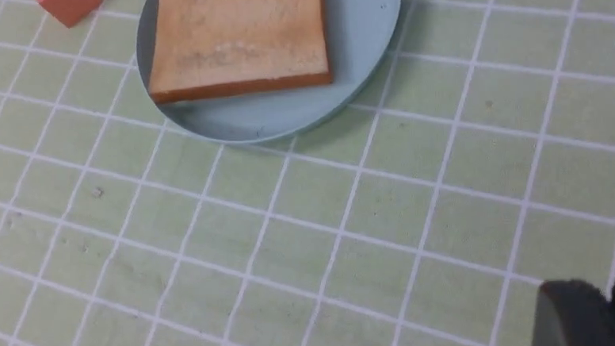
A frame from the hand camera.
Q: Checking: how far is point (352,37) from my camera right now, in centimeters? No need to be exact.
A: Approximately 46cm
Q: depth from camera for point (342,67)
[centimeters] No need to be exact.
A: Approximately 45cm
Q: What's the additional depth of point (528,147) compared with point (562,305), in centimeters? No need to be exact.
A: Approximately 30cm
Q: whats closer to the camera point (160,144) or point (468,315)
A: Point (468,315)
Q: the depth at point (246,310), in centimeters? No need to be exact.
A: Approximately 42cm
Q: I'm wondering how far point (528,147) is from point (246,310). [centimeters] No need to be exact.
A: Approximately 18cm
